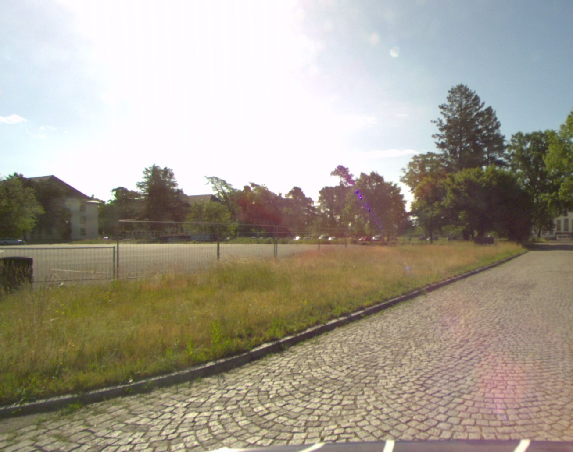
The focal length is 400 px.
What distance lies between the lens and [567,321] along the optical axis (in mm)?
6644

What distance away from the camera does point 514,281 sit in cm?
1337

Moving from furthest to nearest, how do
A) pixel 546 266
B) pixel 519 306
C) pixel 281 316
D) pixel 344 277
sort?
pixel 546 266, pixel 344 277, pixel 519 306, pixel 281 316

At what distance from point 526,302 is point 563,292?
7.96 feet

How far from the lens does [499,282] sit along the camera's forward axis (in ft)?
43.5

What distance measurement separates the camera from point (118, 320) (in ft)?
24.3

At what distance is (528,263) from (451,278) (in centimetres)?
1197

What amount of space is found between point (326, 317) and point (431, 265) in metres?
10.1

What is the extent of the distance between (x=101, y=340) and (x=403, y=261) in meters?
13.1

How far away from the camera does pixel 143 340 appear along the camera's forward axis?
6435mm

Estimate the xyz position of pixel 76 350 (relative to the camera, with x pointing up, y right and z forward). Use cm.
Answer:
(-159, -248, 585)

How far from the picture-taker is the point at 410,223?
57312 millimetres

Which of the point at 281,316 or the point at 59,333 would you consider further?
the point at 281,316

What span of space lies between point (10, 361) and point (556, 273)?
17.9m

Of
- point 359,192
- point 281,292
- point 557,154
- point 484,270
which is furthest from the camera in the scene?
point 359,192

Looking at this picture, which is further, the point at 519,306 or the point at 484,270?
the point at 484,270

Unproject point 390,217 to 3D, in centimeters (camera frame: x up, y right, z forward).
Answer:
(124, 1624, 5913)

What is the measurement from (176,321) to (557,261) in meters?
24.9

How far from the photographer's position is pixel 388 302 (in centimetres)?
942

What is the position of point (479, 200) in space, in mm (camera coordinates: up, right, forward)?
(3361, 25287, 47798)

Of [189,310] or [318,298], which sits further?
[318,298]

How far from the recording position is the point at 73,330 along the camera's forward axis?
6618mm

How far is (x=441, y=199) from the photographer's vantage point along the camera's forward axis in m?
53.1
